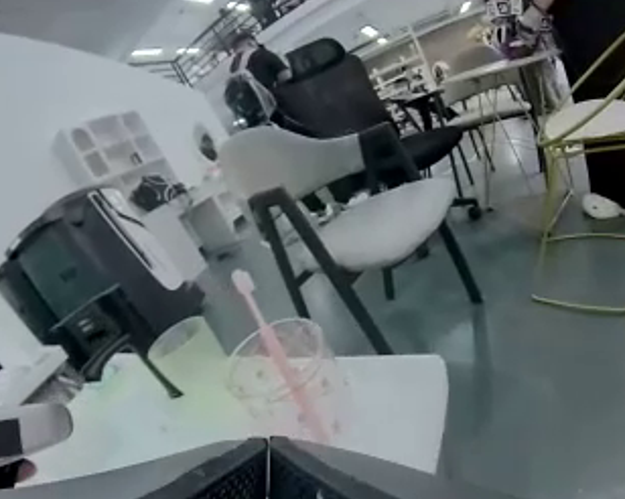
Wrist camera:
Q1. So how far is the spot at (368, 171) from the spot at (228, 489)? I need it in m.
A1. It's about 0.981m.

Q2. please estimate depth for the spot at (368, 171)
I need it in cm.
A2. That's 97.7cm.

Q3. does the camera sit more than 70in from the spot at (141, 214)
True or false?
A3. True.

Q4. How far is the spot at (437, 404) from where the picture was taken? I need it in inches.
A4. Roughly 8.9in from the viewpoint.

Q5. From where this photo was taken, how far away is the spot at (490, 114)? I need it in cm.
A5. 134.0cm.

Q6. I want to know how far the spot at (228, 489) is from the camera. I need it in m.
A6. 0.070m or so.

